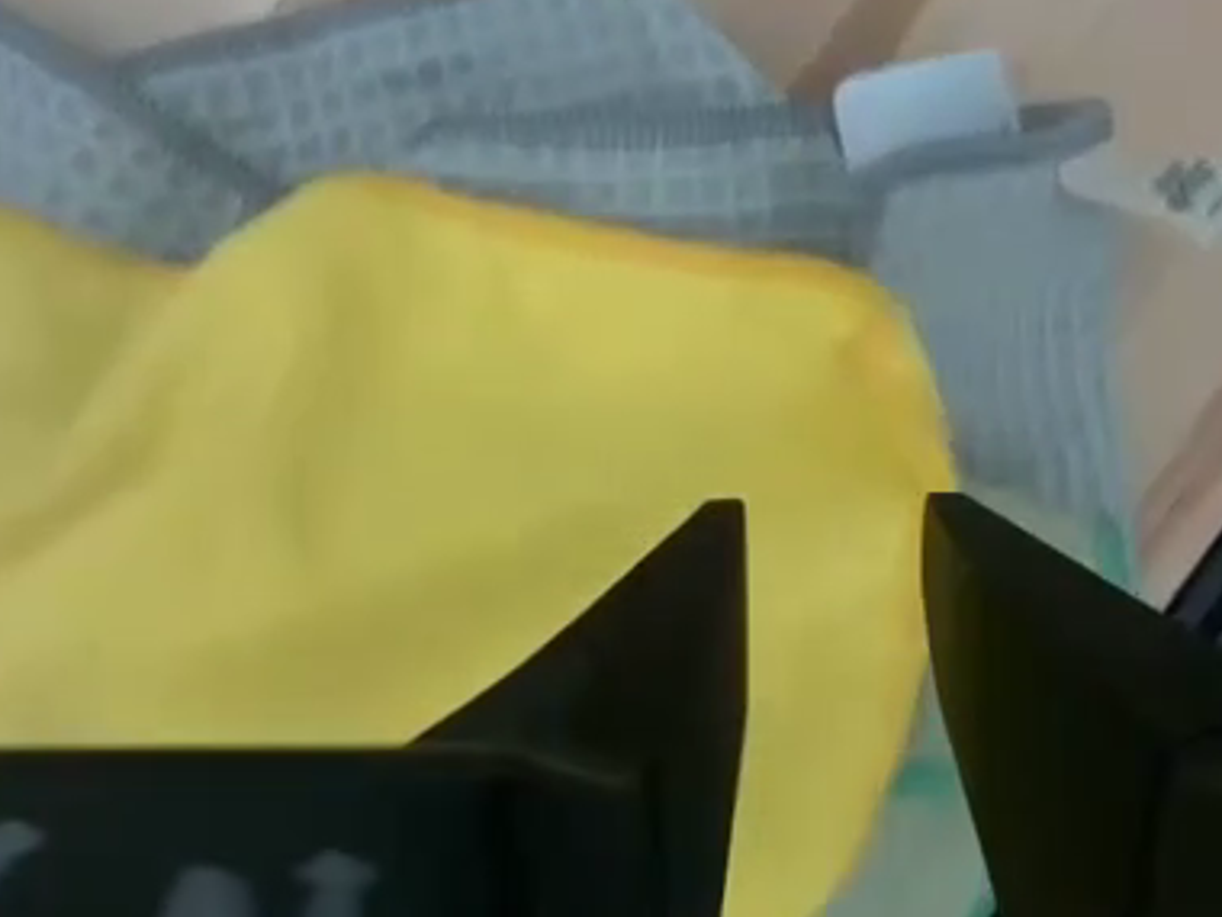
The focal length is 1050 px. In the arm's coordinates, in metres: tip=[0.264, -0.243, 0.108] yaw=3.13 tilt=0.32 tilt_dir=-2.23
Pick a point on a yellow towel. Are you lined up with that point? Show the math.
Yellow towel: pixel (127, 500)
Spot straight below the gripper: (710, 430)
Error right in the picture: about -0.087 m
Error up in the picture: about -0.004 m
Picture right, in the arm's axes = (cos(yaw), sin(yaw)) = (cos(3.13), sin(3.13)) = (-1.000, 0.012)
Picture up, in the arm's axes = (-sin(yaw), cos(yaw)) = (-0.012, -1.000)
Move = error right * picture right + error up * picture up = -0.087 * (-1.000, 0.012) + (-0.004) * (-0.012, -1.000) = (0.087, 0.003) m
New position = tip + move = (0.264, -0.243) + (0.087, 0.003) = (0.351, -0.240) m
Distance to move = sqrt(0.087^2 + 0.003^2) = 0.087 m
Lined up (within 0.02 m)? 0.087 >= 0.02, so no
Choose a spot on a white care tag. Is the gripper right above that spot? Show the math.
White care tag: pixel (940, 98)
Spot straight below the gripper: (710, 430)
Error right in the picture: about 0.050 m
Error up in the picture: about 0.062 m
Picture right, in the arm's axes = (cos(yaw), sin(yaw)) = (cos(3.13), sin(3.13)) = (-1.000, 0.012)
Picture up, in the arm's axes = (-sin(yaw), cos(yaw)) = (-0.012, -1.000)
Move = error right * picture right + error up * picture up = 0.050 * (-1.000, 0.012) + 0.062 * (-0.012, -1.000) = (-0.051, -0.061) m
New position = tip + move = (0.264, -0.243) + (-0.051, -0.061) = (0.213, -0.304) m
Distance to move = sqrt((-0.051)^2 + (-0.061)^2) = 0.080 m
Lined up (within 0.02 m)? 0.080 >= 0.02, so no
